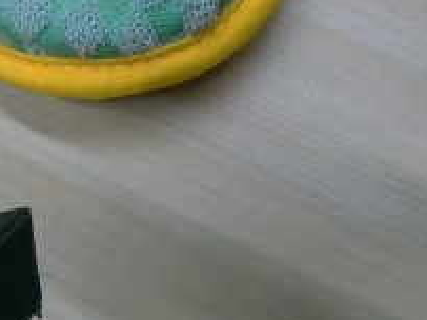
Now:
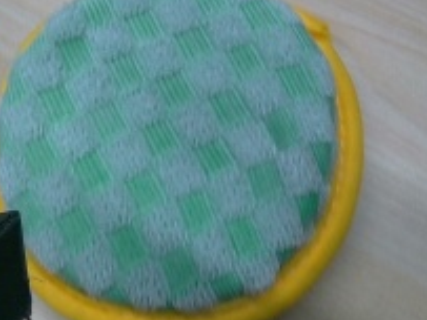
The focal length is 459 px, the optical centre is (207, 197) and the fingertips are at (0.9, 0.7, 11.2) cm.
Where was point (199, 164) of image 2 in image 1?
out of view
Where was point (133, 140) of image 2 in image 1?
out of view
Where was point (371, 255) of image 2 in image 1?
[317, 22]
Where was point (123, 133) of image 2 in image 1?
out of view
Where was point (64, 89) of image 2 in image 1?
out of view
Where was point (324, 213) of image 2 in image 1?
out of view
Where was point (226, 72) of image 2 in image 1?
out of view
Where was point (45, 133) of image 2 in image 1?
out of view
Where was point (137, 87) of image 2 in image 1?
out of view
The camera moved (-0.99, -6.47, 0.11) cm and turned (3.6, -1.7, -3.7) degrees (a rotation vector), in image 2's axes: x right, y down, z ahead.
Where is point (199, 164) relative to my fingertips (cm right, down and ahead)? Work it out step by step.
In image 1: out of view, so can't triangulate
Depth ≈ 12.7 cm
Right of the camera = (x − centre x) × depth ÷ focal length = (199 − 207) × 12.7 ÷ 459 = -0.2 cm
Down from the camera = (y − centre y) × depth ÷ focal length = (164 − 197) × 12.7 ÷ 459 = -0.9 cm
Offset = (right, down, depth) − fingertips = (-0.2, -0.9, 12.7) − (0.9, 0.7, 11.2) = (-1.1, -1.6, 1.5) cm
Is that point where the fingertips would close? no
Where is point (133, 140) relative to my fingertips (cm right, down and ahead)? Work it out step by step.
In image 1: out of view, so can't triangulate
Depth ≈ 13.0 cm
Right of the camera = (x − centre x) × depth ÷ focal length = (133 − 207) × 13.0 ÷ 459 = -2.1 cm
Down from the camera = (y − centre y) × depth ÷ focal length = (140 − 197) × 13.0 ÷ 459 = -1.6 cm
Offset = (right, down, depth) − fingertips = (-2.1, -1.6, 13.0) − (0.9, 0.7, 11.2) = (-3.0, -2.3, 1.8) cm
Is that point where the fingertips would close? no
